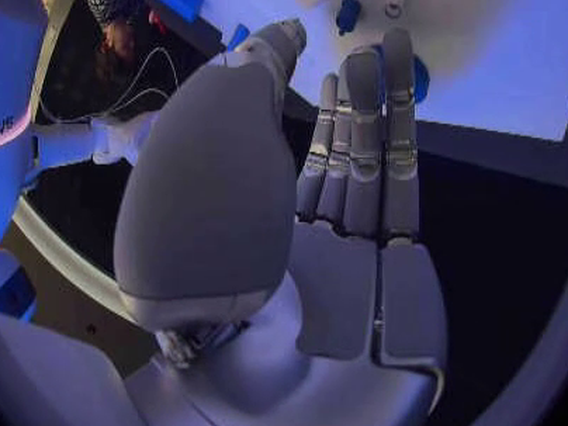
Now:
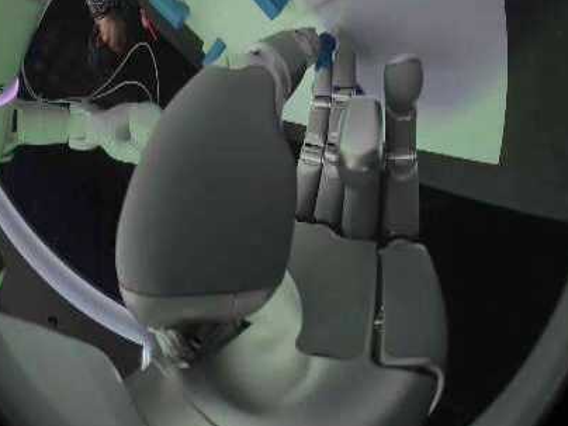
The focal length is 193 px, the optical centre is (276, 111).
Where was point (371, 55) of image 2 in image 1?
[444, 20]
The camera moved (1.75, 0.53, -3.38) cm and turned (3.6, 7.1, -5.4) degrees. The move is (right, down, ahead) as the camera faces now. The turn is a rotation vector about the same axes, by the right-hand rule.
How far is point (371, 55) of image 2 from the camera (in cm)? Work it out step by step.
Match in image 1: (444, 20)
Lens distortion: too large to triangulate
Estimated depth ≈ 12.4 cm
